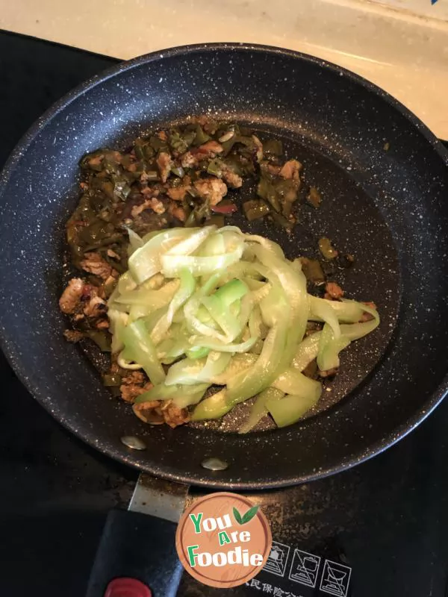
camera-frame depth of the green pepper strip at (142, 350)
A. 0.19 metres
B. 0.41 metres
B
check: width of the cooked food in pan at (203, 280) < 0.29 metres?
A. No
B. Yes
B
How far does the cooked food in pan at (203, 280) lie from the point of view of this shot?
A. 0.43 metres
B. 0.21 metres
A
